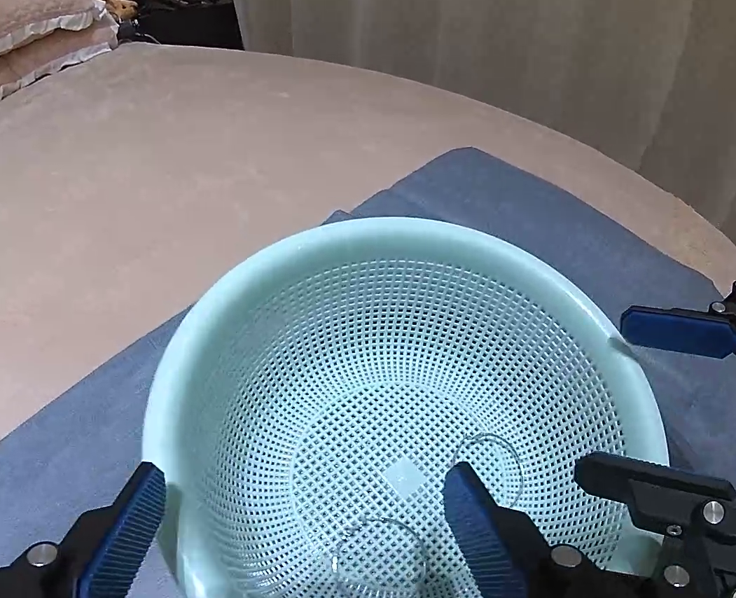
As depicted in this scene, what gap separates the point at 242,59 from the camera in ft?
2.393

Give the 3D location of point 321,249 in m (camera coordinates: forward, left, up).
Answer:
(0.191, 0.021, 0.022)

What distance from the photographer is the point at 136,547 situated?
75mm

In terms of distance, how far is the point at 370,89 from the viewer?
1.944ft

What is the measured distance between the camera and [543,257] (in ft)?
1.067

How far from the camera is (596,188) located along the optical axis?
1.493ft

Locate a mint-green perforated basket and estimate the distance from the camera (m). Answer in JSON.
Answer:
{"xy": [373, 227], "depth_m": 0.201}

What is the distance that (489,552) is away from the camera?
0.256 ft

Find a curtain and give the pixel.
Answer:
(548,5)

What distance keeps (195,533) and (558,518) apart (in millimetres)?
158

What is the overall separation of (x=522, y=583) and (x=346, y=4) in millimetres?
1381

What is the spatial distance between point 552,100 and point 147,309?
1017 millimetres

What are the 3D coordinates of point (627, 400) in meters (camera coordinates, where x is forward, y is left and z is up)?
(0.161, -0.117, -0.040)

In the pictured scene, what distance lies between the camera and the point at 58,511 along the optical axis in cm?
15.2

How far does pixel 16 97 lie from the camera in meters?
0.689

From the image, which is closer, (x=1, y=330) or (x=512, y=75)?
(x=1, y=330)

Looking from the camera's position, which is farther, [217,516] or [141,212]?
[141,212]

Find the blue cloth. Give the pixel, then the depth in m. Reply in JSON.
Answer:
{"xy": [513, 192], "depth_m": 0.389}

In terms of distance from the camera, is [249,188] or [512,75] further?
[512,75]

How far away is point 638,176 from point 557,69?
1.635 feet
